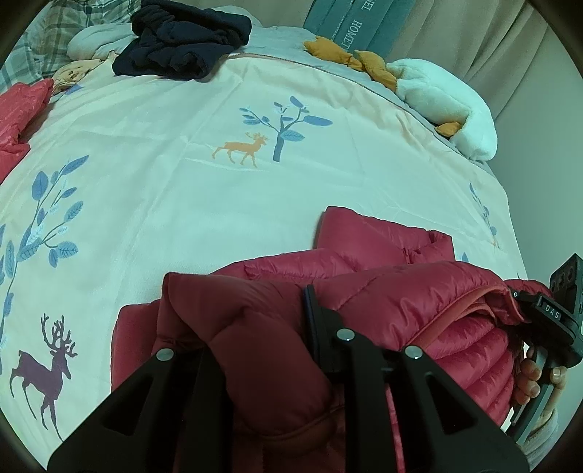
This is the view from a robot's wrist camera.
<question>nearer the camera? the red puffer jacket at (383,291) or pixel (185,102)
A. pixel (185,102)
B. the red puffer jacket at (383,291)</question>
<answer>B. the red puffer jacket at (383,291)</answer>
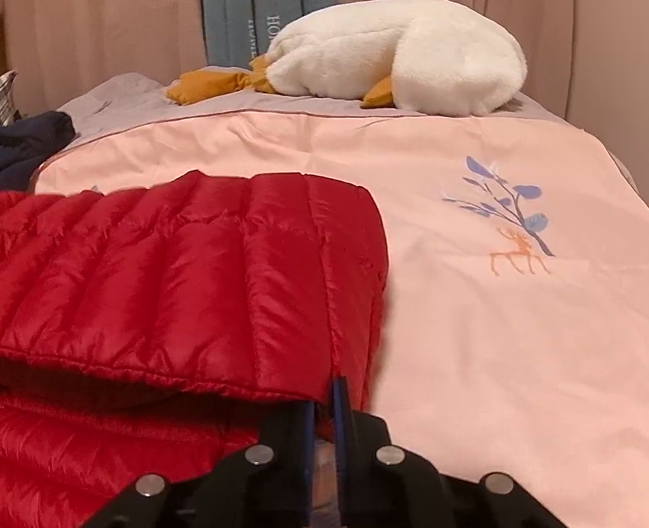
<question>nearer the camera? the white plush goose at (402,56) or pixel (589,464)
A. the white plush goose at (402,56)
B. pixel (589,464)</question>
<answer>B. pixel (589,464)</answer>
